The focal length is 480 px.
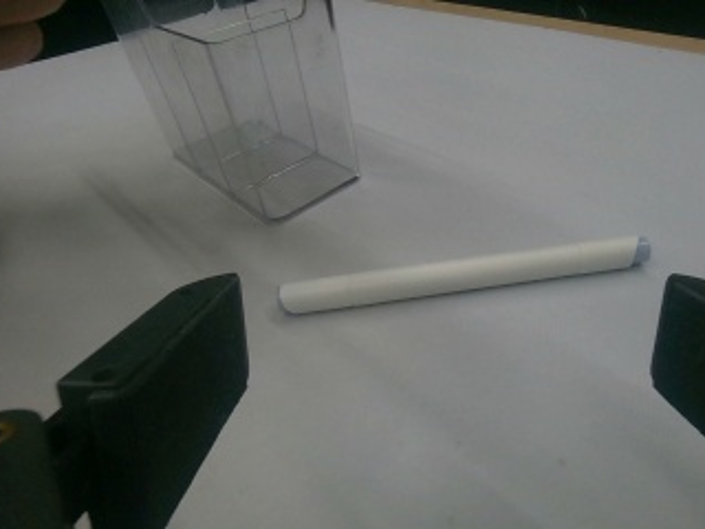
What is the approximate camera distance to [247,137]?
214 millimetres

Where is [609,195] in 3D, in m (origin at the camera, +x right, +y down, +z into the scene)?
(0.126, -0.034, 0.223)

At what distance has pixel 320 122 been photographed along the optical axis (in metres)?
0.23

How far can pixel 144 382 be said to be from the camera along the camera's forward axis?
0.209 ft

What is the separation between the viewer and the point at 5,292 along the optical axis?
0.23 metres

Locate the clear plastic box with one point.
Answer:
(252, 100)

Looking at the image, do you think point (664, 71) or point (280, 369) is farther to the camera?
point (664, 71)

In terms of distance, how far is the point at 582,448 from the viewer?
132mm

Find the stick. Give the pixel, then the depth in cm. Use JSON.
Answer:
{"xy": [461, 272], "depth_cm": 18.1}

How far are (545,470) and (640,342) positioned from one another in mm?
61

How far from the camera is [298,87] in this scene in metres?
0.22

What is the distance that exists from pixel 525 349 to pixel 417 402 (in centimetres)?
4.3

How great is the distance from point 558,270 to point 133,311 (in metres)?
0.17

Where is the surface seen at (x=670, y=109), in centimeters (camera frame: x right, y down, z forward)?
(20.0, -9.8, 28.1)

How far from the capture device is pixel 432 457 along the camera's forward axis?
138mm

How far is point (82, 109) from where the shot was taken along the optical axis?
16.27 inches

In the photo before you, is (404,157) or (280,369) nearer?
(280,369)

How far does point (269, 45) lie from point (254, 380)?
133 mm

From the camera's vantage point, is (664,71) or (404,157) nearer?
(404,157)
